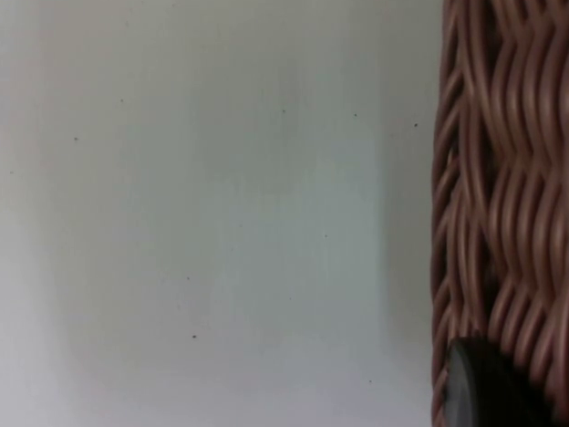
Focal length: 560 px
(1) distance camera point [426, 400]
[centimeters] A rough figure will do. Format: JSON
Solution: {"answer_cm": 30}
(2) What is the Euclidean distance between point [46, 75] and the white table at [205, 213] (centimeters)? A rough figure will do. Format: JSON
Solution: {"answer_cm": 8}
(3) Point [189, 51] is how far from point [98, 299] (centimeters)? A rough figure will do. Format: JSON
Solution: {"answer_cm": 10}
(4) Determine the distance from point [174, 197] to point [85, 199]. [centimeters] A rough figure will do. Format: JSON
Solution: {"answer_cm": 3}
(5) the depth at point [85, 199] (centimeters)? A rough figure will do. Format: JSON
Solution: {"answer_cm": 21}
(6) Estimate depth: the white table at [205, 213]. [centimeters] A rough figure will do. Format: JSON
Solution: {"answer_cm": 23}
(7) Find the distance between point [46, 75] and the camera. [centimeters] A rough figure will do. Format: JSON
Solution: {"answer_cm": 20}
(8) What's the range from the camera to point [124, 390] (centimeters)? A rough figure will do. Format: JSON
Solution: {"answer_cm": 23}
